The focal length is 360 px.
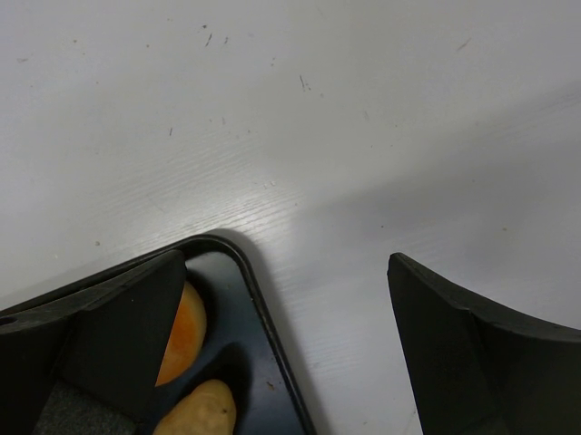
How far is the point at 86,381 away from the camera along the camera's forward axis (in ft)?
0.28

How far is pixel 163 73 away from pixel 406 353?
0.916 ft

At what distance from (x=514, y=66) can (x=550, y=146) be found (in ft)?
0.21

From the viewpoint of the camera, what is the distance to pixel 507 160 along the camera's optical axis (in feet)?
0.86

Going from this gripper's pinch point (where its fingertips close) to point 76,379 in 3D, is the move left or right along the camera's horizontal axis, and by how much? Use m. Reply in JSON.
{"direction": "left", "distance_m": 0.045}

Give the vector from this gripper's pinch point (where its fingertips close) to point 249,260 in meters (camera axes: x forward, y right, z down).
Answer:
(0.144, -0.035, 0.018)

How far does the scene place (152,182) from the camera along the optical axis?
29.9 centimetres

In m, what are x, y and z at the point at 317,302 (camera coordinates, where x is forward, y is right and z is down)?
(0.289, 0.015, 0.071)

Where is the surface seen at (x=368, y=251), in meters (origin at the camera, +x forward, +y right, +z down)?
(0.281, 0.055, 0.029)

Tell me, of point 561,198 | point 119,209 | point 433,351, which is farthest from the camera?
point 119,209

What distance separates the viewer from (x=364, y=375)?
0.945 ft

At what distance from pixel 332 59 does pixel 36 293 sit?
330 mm

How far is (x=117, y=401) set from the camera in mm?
97

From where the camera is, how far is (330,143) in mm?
279

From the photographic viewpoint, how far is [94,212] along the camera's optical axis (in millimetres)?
308

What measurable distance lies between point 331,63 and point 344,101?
31mm

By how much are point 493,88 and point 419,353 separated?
23.2cm

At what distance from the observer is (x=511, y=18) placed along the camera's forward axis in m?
0.26

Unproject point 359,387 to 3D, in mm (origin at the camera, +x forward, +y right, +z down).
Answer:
(289, 50, 141)

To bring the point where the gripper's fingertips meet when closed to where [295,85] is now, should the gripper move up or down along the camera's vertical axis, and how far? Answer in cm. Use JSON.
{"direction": "up", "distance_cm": 12.1}

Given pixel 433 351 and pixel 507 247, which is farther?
pixel 507 247

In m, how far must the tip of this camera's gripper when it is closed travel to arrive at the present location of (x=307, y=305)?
0.15

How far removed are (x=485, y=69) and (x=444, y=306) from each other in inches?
9.42

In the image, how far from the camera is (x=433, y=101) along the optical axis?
26.7 cm

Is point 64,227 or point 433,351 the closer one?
point 433,351

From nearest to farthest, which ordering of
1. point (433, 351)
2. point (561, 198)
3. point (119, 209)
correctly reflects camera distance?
point (433, 351) → point (561, 198) → point (119, 209)

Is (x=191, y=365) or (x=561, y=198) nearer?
(x=561, y=198)
